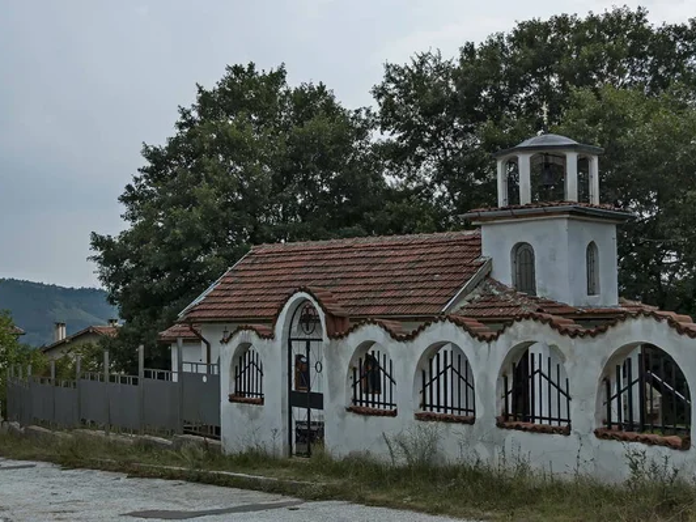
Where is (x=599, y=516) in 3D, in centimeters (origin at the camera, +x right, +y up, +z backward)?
(287, -290, -1141)

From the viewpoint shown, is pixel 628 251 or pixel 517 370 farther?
pixel 628 251

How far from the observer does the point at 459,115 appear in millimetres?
39067

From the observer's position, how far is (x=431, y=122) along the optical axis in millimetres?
39552

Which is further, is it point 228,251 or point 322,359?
point 228,251

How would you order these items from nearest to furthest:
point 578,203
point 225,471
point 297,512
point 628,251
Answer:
point 297,512 → point 225,471 → point 578,203 → point 628,251

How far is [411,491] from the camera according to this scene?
13803mm

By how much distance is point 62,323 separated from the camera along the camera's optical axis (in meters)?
73.0

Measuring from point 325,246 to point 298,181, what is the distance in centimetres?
1338

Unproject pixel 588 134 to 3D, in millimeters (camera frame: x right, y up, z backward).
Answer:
(7472, 3951, -31205)

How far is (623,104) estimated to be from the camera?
3179 centimetres

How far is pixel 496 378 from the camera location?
46.7 feet

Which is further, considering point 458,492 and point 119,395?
point 119,395

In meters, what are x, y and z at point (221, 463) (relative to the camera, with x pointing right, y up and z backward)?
(-2.22, -3.57, -17.53)

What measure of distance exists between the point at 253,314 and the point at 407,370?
9.28 meters

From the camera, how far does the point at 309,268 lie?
25.2 m

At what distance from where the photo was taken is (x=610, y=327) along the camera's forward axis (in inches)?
510

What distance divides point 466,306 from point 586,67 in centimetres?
1843

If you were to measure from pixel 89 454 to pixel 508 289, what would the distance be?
9.54 meters

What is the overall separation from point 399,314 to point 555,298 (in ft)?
11.4

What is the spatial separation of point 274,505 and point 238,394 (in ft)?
17.4

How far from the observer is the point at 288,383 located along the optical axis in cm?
1777

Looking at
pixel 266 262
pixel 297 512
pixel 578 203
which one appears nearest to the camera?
pixel 297 512
